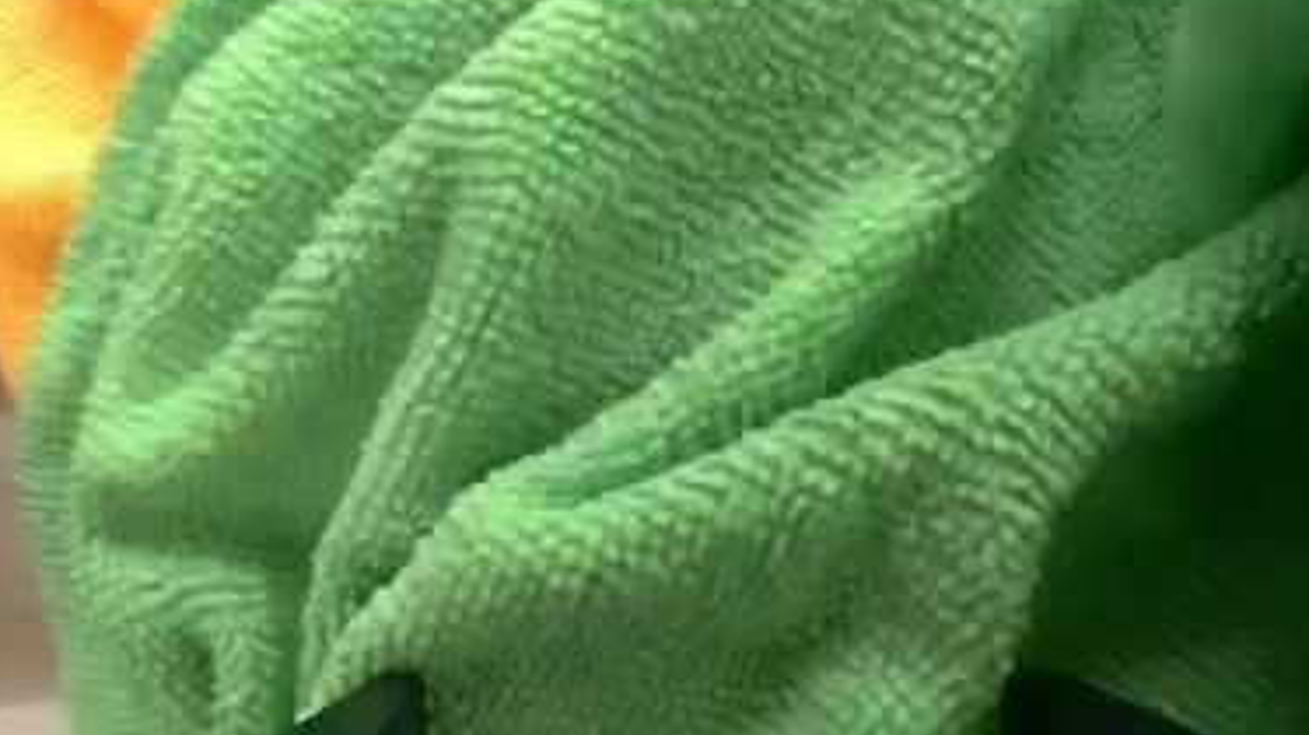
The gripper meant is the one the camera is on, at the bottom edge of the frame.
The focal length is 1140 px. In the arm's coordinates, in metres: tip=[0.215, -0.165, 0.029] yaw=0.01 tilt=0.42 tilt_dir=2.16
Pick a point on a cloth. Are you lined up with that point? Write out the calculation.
Cloth: at (705, 596)
Where the gripper would land: (734, 723)
Offset right in the picture: about -0.001 m
Offset up in the picture: about 0.013 m
Picture right, in the arm's axes = (cos(yaw), sin(yaw)) = (cos(0.01), sin(0.01)) = (1.000, 0.010)
Picture up, in the arm's axes = (-sin(yaw), cos(yaw)) = (-0.010, 1.000)
Move = offset right * picture right + offset up * picture up = -0.001 * (1.000, 0.010) + 0.013 * (-0.010, 1.000) = (-0.001, 0.013) m
New position = tip + move = (0.215, -0.165) + (-0.001, 0.013) = (0.214, -0.152) m
Distance to move = sqrt((-0.001)^2 + 0.013^2) = 0.013 m
Lined up (within 0.02 m)? 0.013 < 0.02, so yes
